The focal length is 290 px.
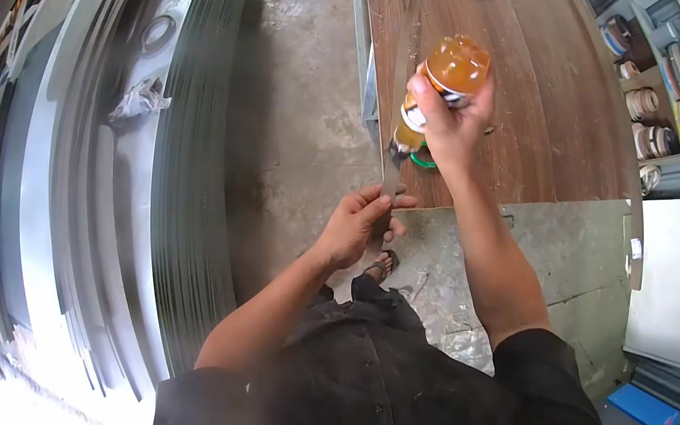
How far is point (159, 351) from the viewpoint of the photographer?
80.0 centimetres

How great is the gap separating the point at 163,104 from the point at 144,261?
0.542 m

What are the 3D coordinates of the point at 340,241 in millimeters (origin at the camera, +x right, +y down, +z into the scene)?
(1, 36, 365)

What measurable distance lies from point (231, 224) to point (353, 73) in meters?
1.015

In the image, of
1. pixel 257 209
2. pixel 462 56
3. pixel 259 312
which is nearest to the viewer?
pixel 462 56

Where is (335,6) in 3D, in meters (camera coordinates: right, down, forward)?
(-0.053, -1.307, 1.505)

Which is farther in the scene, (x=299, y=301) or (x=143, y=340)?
(x=143, y=340)

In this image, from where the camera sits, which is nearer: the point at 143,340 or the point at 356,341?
the point at 356,341

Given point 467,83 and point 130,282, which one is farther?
point 130,282

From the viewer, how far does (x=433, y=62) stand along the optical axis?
22.1 centimetres

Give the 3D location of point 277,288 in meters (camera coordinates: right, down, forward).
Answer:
(-0.081, 0.096, 0.355)

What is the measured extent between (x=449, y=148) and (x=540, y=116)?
1.620 ft

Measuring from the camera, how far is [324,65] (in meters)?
1.441

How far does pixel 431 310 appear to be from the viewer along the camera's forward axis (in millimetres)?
1386

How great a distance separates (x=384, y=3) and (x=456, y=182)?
1.832 feet

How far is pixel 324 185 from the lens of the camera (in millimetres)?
1420

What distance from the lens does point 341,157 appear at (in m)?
1.391

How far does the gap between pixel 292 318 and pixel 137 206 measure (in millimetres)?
778

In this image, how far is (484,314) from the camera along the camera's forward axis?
12.58 inches

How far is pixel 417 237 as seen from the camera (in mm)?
1394

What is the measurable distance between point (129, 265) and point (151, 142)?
42.6cm

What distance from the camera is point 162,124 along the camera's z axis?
2.879 feet

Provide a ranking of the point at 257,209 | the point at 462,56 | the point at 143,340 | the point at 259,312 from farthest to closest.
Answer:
the point at 257,209 → the point at 143,340 → the point at 259,312 → the point at 462,56
